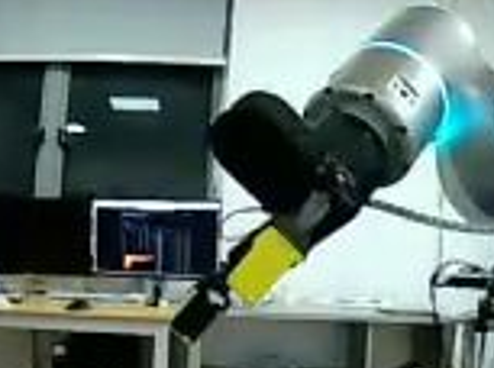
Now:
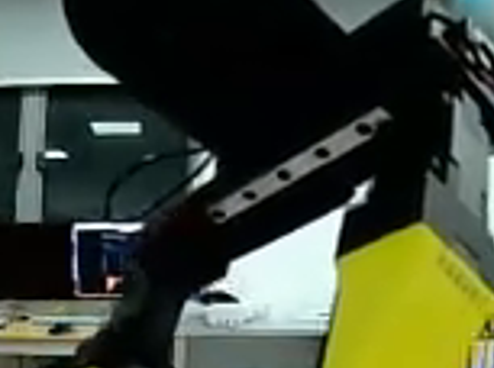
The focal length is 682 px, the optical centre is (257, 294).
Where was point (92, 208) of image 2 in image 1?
[110, 183]
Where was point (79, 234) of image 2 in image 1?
[98, 210]
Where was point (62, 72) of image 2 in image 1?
[86, 49]
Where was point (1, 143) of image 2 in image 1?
[22, 116]
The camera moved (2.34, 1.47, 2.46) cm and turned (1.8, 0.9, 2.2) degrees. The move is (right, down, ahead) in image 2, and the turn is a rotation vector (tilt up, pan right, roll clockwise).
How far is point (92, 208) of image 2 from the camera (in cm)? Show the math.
In image 1: (110, 183)
Lens distortion: small
Corrected for the turn = (110, 183) rotated by (-1.8, -0.9, -2.2) degrees = (96, 210)
Shift in x = 96 - 92 = 4 px, too small to triangulate
Depth ≈ 294.9 cm
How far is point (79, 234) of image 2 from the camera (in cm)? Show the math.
In image 1: (98, 210)
Lens distortion: too large to triangulate
Depth ≈ 260.8 cm
